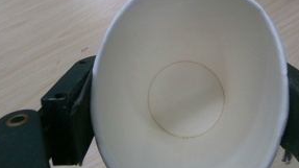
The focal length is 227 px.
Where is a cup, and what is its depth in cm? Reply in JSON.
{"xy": [190, 85], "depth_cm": 12.1}
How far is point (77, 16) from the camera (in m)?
0.277
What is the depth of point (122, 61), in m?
0.092
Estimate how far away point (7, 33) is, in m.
0.282
